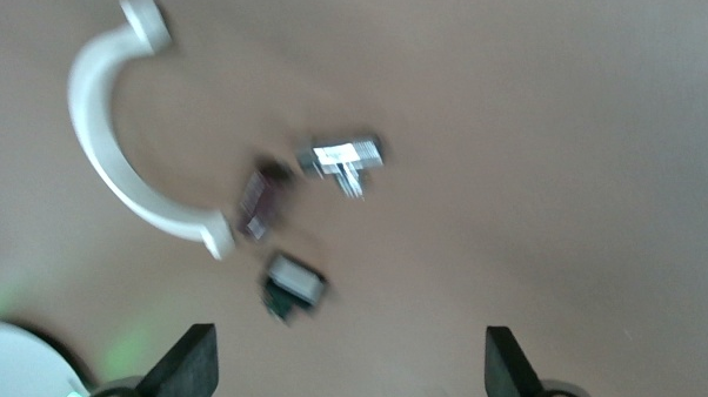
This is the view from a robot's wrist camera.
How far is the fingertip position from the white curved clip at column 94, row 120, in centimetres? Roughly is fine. 30 cm
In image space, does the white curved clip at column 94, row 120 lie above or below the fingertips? above
